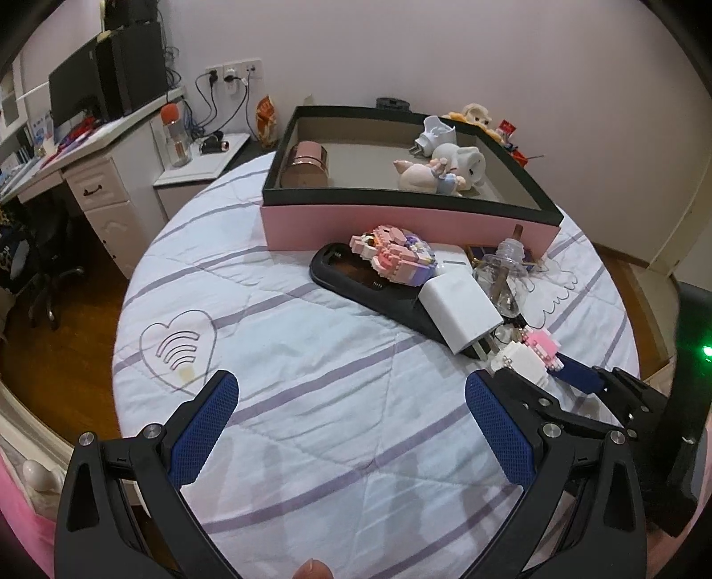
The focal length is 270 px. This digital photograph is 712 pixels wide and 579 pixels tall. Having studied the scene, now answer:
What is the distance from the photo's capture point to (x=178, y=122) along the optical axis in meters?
0.710

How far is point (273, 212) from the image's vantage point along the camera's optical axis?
0.196 meters

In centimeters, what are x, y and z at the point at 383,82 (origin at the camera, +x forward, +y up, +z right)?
(85.0, 83.9, 13.6)

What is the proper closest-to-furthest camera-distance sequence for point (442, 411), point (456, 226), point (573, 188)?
point (442, 411)
point (456, 226)
point (573, 188)

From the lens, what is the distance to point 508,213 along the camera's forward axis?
0.204 metres

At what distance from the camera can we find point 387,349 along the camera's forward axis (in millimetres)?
179

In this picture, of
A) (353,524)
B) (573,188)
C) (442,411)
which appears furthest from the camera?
(573,188)

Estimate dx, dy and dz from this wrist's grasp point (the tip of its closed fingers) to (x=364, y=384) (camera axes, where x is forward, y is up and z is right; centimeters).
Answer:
(3.3, -2.2, 1.0)

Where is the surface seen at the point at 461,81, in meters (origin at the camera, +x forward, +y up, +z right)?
(0.806, 0.865, 0.457)

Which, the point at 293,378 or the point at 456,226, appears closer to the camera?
the point at 293,378

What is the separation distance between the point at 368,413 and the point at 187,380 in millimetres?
119

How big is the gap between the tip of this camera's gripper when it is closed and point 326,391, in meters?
0.040

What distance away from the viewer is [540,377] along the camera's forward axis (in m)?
0.143

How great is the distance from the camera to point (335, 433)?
143 mm

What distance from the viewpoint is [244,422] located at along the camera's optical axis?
141 mm

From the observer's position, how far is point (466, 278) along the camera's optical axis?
7.10 inches

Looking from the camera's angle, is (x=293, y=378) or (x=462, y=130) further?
(x=462, y=130)

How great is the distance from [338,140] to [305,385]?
0.340 meters

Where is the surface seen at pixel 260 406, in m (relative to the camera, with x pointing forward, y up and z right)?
(0.148, -0.068, -0.053)

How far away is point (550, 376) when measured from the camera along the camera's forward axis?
16.7cm

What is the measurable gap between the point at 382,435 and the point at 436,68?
1206mm

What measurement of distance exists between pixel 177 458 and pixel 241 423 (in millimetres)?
88

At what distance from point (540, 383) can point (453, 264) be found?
114mm

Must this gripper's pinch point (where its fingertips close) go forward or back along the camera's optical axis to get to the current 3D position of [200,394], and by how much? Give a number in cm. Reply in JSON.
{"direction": "back", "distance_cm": 4.5}

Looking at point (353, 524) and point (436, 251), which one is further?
point (436, 251)

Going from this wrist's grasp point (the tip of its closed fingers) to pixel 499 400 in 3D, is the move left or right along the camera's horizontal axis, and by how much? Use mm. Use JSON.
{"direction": "right", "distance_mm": 53}

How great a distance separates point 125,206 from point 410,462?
3.488 feet
